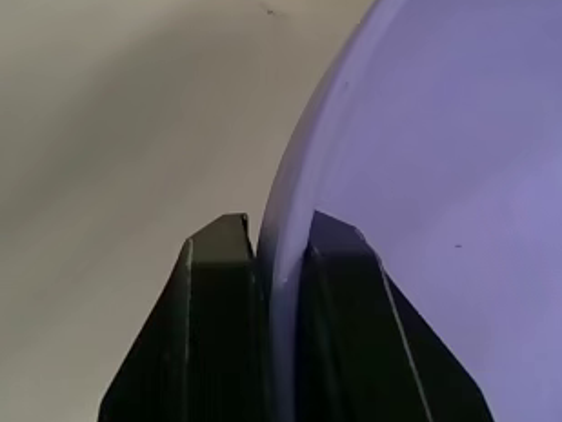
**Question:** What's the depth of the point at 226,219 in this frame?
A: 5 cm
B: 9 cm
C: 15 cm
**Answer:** B

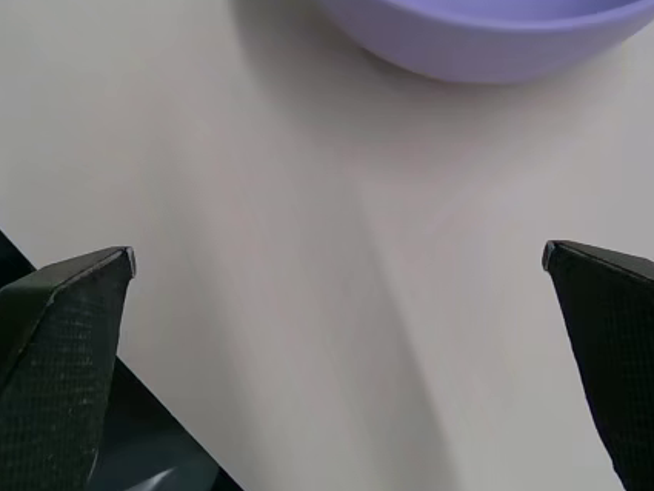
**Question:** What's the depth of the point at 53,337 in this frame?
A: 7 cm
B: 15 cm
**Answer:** A

